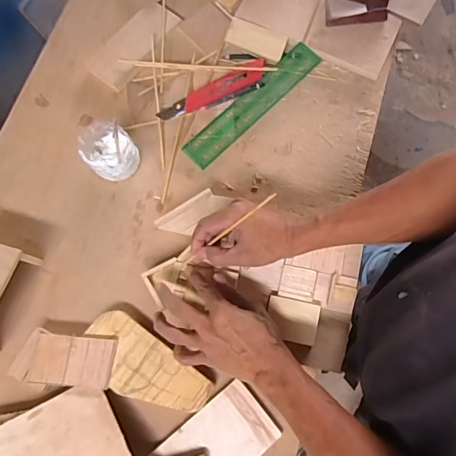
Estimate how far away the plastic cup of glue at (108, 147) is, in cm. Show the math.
Edge pixels: (84, 127), (132, 175)
Real span parallel to the image plane ≈ 9.5 cm
Span in the image = √((132 - 84)² + (175 - 127)²) = 68 px
Focal length ≈ 420 px
Distance from the camera = focal length × real span / span in the image = 420 × 9.5 / 68 = 58.7 cm
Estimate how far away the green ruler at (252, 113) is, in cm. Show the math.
Edge pixels: (191, 160), (312, 50)
Real span parallel to the image plane ≈ 25.0 cm
Span in the image = √((312 - 191)² + (160 - 50)²) = 164 px
Distance from the camera = focal length × real span / span in the image = 420 × 25.0 / 164 = 64.0 cm
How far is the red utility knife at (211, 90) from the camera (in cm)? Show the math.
Edge pixels: (158, 117), (265, 64)
Real span parallel to the image plane ≈ 17.8 cm
Span in the image = √((265 - 158)² + (117 - 64)²) = 119 px
Distance from the camera = focal length × real span / span in the image = 420 × 17.8 / 119 = 62.8 cm
